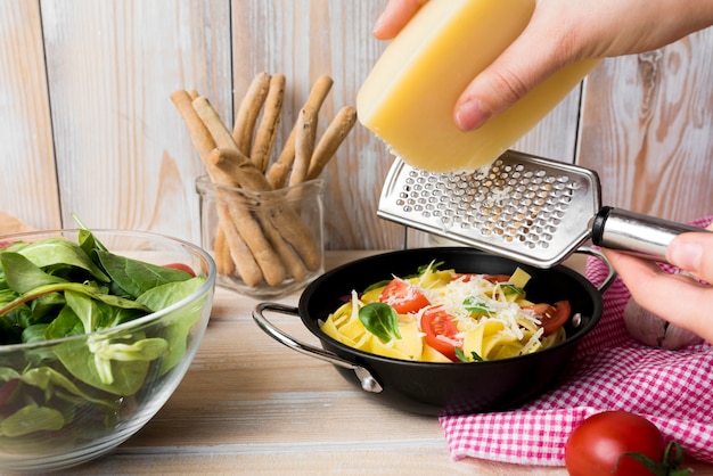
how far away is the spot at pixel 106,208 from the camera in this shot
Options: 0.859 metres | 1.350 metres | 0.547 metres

0.859 metres

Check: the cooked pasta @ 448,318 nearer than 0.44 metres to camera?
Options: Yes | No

No

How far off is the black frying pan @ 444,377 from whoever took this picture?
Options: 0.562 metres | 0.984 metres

0.562 metres

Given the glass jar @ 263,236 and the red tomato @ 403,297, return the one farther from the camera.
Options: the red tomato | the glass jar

the glass jar

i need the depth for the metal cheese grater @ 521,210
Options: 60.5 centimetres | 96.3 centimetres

60.5 centimetres

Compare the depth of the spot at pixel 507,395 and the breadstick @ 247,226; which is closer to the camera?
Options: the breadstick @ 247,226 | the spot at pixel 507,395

the spot at pixel 507,395

